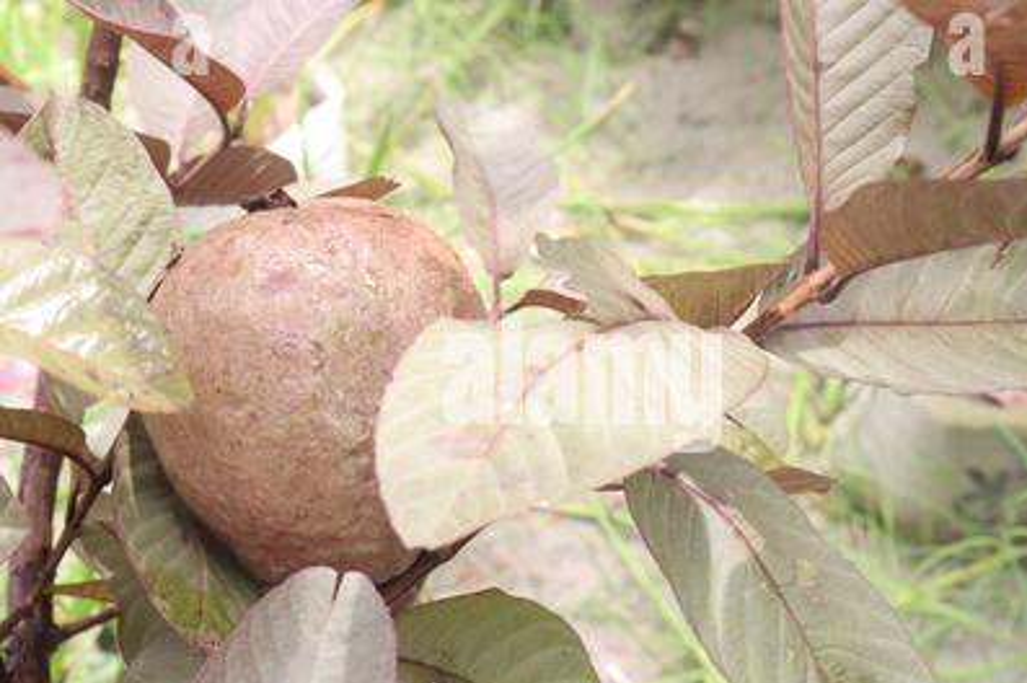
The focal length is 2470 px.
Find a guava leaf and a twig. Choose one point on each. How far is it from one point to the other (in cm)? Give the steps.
Guava leaf: at (541, 415), depth ≈ 49.4 cm
Twig: at (420, 573), depth ≈ 58.1 cm
Gap in the image plane ≈ 4.8 cm
Depth gap = 58.1 − 49.4 = 8.7 cm
Straight-line distance = √(gap in the image plane² + depth gap²) = √(4.8² + 8.7²) = 9.9 cm
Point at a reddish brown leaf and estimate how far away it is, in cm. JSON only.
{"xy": [953, 218], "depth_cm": 52.8}
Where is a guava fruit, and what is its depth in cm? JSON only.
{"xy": [298, 376], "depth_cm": 54.6}
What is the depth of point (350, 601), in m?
0.509
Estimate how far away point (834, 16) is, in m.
0.572
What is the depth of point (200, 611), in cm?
56.4
